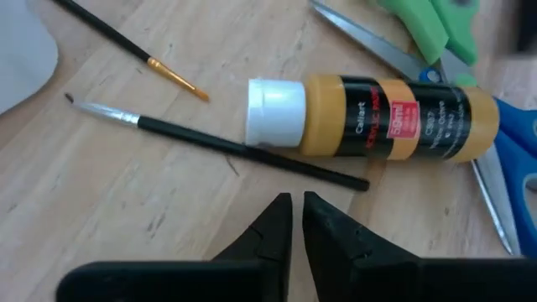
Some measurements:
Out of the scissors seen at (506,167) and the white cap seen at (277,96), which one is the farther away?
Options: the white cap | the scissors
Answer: the scissors
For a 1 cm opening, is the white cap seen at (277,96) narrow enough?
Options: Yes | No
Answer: No
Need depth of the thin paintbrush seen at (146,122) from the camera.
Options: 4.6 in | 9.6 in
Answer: 4.6 in
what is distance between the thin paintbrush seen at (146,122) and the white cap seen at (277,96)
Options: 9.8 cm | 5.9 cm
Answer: 5.9 cm
